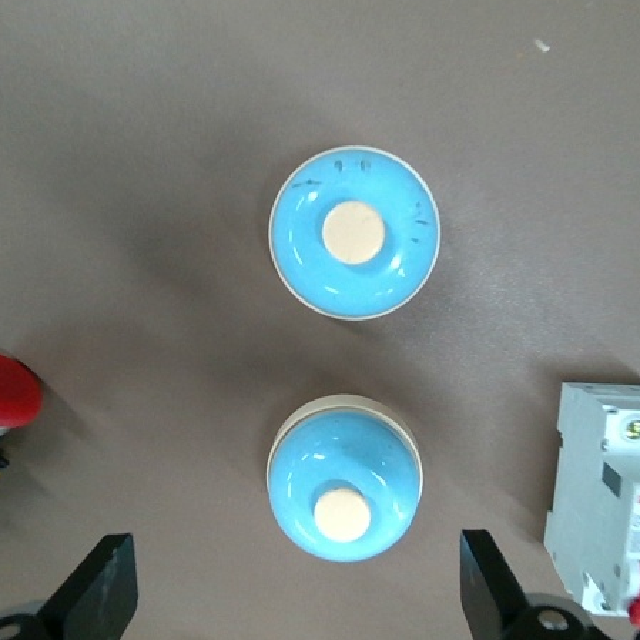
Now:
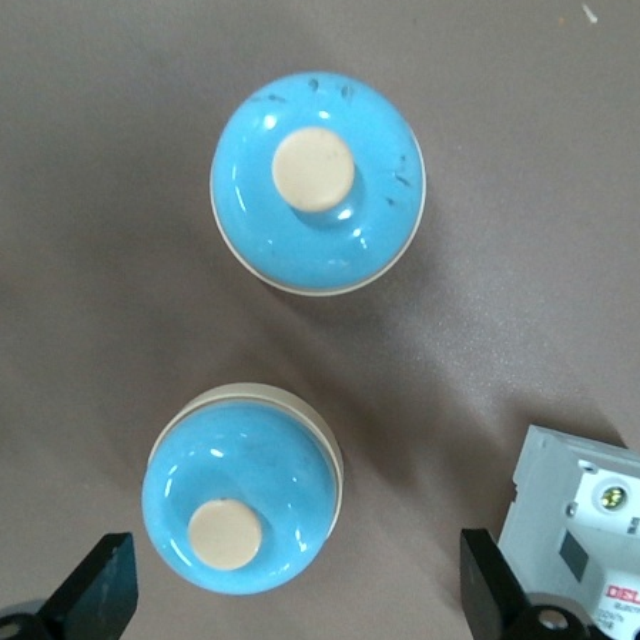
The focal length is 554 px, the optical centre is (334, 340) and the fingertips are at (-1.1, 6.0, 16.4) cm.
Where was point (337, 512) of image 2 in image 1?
[421, 482]
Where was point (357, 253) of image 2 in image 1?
[397, 281]
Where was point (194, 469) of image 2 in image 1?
[306, 471]
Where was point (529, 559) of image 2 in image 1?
[581, 489]
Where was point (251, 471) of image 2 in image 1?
[350, 464]
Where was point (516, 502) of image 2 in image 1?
[563, 446]
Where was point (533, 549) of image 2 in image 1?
[582, 481]
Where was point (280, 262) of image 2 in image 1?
[338, 301]
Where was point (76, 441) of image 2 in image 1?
[204, 468]
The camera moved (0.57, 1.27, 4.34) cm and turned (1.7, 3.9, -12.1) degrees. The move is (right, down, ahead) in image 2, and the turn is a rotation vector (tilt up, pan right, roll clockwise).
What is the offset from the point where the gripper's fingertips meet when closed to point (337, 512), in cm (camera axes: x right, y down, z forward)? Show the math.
Match in image 1: (421, 482)
Lens distortion: small, but the point shifts too little to triangulate reliably
Estimated depth ≈ 17.4 cm
Right of the camera = (x - centre x) * depth / focal length = (337 - 334) * 17.4 / 554 = 0.1 cm
Down from the camera = (y - centre y) * depth / focal length = (512 - 340) * 17.4 / 554 = 5.4 cm
Offset = (right, down, depth) - fingertips = (0.1, 5.4, 17.4) - (-1.1, 6.0, 16.4) = (1.2, -0.6, 1.0) cm
Would closing now pinch that exact spot? maybe
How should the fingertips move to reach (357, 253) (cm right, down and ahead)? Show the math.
Match in image 1: (397, 281)
Lens distortion: small
Corrected for the turn = (397, 281) rotated by (-1.7, -3.9, 12.1) degrees = (368, 308)
Parallax in y = 308 - 253 = 55 px
Pixels from centre = 308 - 340 = -32 px
Depth = (focal length * move down - pixels from centre * move ahead) / parallax = (554 * 1.27 - (-32) * 4.34) / 55 = (703.58 - (-138.88)) / 55 = 842.46 / 55 = 15.3 cm
Right of the camera = (x - centre x) * depth / focal length = (357 - 334) * 15.3 / 554 = 0.6 cm
Down from the camera = (y - centre y) * depth / focal length = (253 - 340) * 15.3 / 554 = -2.4 cm
Offset = (right, down, depth) - fingertips = (0.6, -2.4, 15.3) - (-1.1, 6.0, 16.4) = (1.7, -8.4, -1.1) cm
Would closing now pinch that exact spot? no
